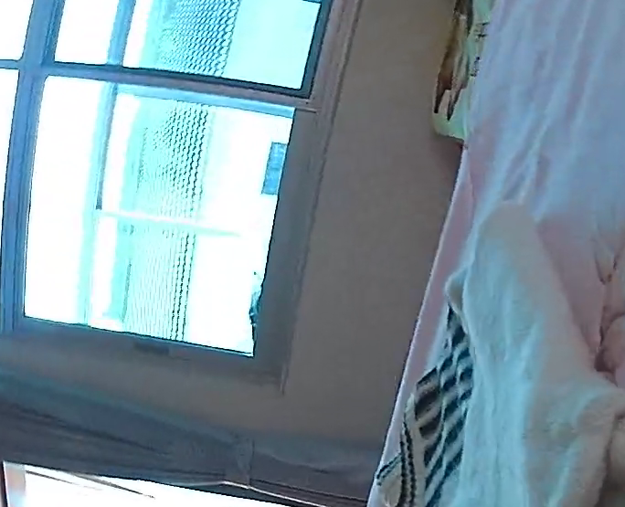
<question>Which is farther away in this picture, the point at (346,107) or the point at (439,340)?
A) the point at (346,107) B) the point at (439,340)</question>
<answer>A</answer>
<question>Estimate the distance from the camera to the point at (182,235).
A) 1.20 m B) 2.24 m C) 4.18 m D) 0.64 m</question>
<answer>B</answer>
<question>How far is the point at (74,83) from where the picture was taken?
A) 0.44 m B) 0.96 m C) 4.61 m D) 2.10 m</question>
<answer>D</answer>
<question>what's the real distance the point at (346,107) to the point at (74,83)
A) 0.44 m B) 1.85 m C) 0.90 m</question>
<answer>C</answer>
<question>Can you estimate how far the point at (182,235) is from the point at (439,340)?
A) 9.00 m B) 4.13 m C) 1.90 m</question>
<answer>C</answer>
